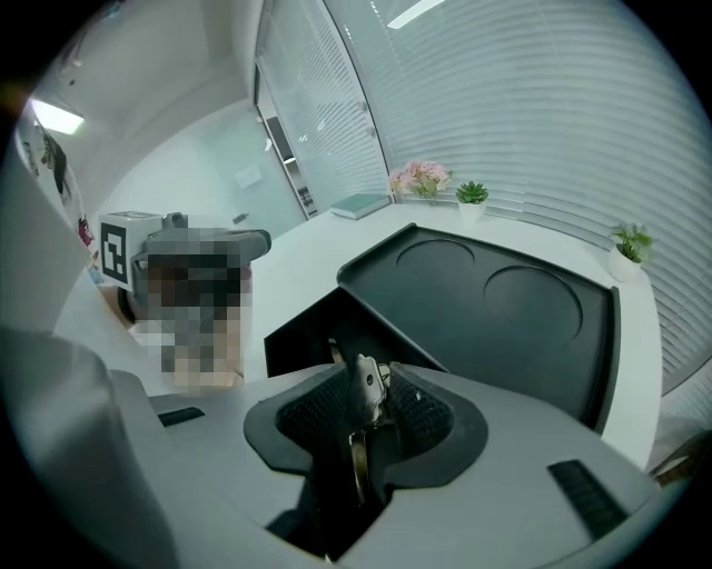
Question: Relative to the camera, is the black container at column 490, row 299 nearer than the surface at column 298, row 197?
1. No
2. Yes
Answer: 2. Yes

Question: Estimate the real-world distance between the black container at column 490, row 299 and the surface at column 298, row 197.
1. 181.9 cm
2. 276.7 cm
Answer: 2. 276.7 cm

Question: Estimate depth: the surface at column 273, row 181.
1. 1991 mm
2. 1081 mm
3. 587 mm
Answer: 1. 1991 mm

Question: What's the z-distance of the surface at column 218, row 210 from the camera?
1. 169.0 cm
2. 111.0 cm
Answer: 1. 169.0 cm

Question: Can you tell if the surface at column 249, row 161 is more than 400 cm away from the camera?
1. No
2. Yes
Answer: 1. No

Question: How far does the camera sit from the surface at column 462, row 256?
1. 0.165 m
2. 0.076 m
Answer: 1. 0.165 m

